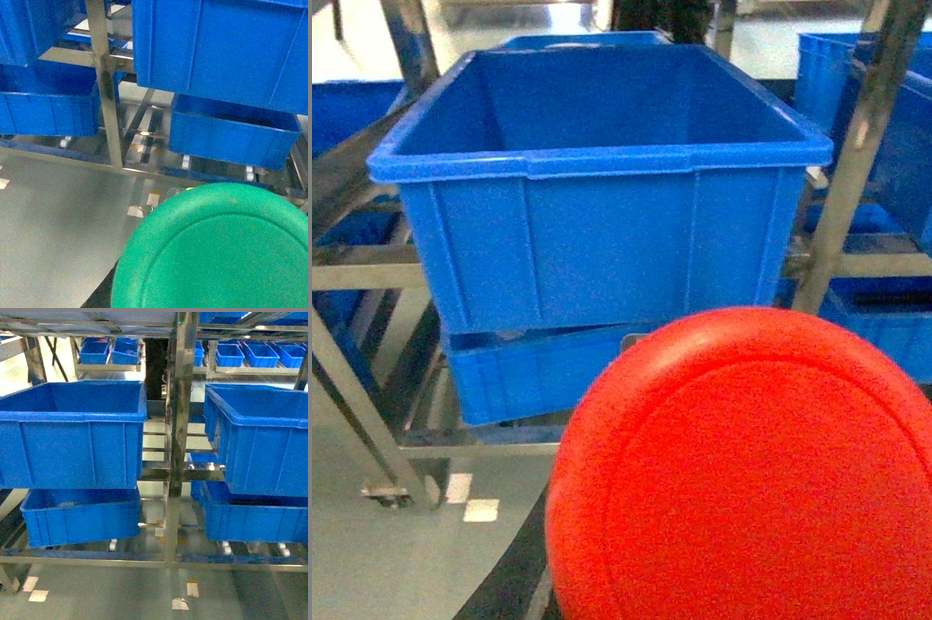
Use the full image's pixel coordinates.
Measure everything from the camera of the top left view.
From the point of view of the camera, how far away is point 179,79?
0.450 meters

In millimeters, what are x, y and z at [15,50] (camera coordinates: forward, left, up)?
(505, 246, 184)

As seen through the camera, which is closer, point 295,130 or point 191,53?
point 191,53

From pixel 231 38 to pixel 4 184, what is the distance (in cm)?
115.4

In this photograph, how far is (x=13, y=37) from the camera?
48.8cm

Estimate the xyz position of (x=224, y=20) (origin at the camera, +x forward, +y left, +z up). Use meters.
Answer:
(0.376, -0.098, 0.186)

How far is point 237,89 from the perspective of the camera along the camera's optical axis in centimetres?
44.2

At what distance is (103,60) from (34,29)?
147 mm

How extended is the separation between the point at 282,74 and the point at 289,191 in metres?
0.595

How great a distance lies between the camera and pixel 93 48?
1.960 ft

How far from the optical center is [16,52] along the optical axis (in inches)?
19.94

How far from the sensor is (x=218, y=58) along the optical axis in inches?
16.29

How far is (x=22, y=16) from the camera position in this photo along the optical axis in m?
0.480

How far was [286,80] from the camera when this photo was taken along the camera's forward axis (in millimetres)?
413

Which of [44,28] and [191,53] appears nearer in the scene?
[191,53]

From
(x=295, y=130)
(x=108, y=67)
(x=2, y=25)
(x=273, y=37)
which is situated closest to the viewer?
(x=273, y=37)

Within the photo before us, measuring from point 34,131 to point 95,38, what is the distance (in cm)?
54.3

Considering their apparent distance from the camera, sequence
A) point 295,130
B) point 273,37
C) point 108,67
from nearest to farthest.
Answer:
point 273,37 < point 108,67 < point 295,130

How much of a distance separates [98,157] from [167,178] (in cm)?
25.1

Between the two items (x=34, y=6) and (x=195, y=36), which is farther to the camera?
(x=34, y=6)

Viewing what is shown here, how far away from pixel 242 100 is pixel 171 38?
0.506 feet

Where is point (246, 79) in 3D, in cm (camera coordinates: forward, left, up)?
(42.6, -14.8, 11.9)

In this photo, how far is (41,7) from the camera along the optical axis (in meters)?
0.528
